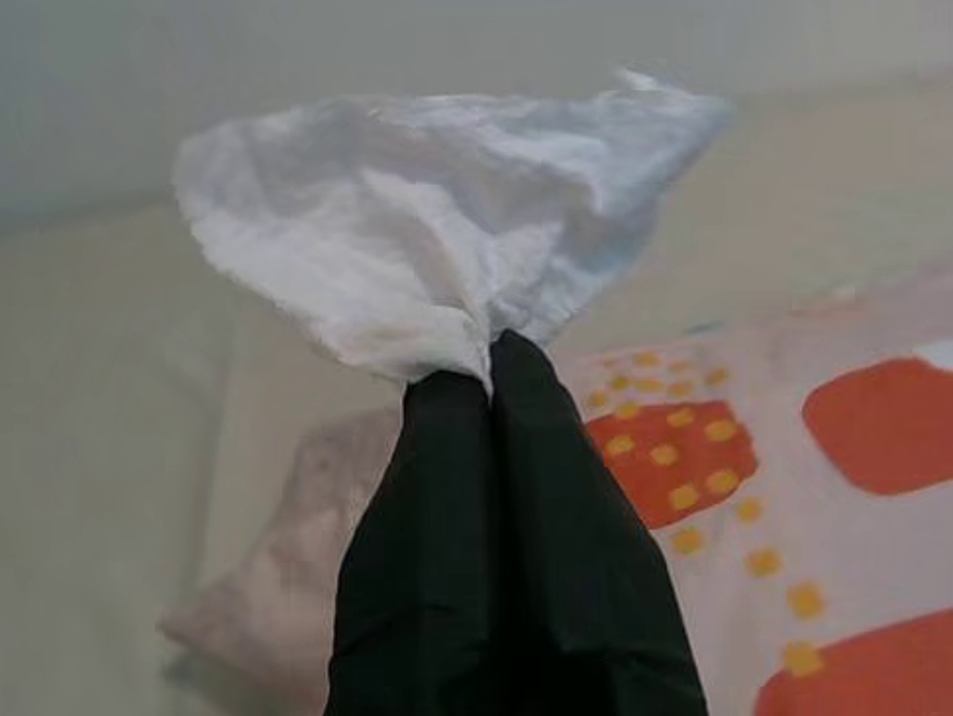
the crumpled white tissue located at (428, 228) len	7 centimeters.
